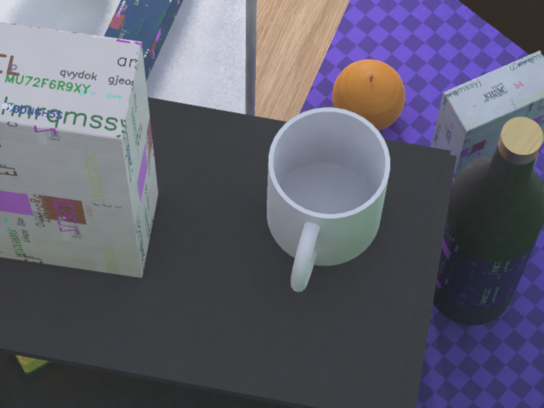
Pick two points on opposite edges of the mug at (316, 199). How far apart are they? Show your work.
Physical span ≈ 7.9 cm
Edges: (267, 199), (383, 199)
Span in pixels = 383 − 267 = 116 px
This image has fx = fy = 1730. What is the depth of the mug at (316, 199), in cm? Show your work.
Distance from the camera = focal length × physical span / span in pixels = 1730 × 7.9 / 116 = 117.8 cm
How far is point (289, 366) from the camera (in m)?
1.16
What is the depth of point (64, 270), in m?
1.19
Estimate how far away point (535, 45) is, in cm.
217.7
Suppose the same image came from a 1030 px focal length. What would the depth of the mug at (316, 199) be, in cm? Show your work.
Distance from the camera = focal length × physical span / span in pixels = 1030 × 7.9 / 116 = 70.1 cm
